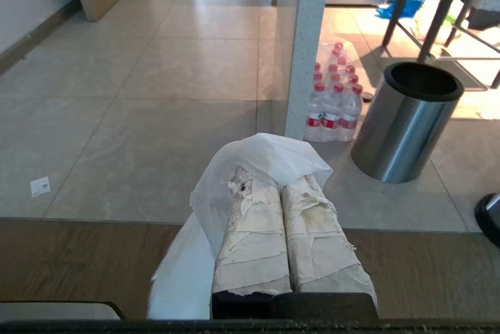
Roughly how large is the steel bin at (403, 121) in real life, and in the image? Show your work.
Physical size ~ 37.8 cm
Endpoints: (375, 178), (431, 66)
Size in pixels = sqrt((431 - 375)**2 + (178 - 66)**2) = 125 px
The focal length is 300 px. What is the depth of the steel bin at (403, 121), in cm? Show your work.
Distance = focal length * physical size / size in pixels = 300 * 37.8 / 125 = 90.7 cm
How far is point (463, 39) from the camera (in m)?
1.775
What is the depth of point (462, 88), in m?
0.819
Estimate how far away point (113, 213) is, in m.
0.912
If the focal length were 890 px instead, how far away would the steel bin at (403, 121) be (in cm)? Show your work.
Distance = focal length * physical size / size in pixels = 890 * 37.8 / 125 = 269.1 cm
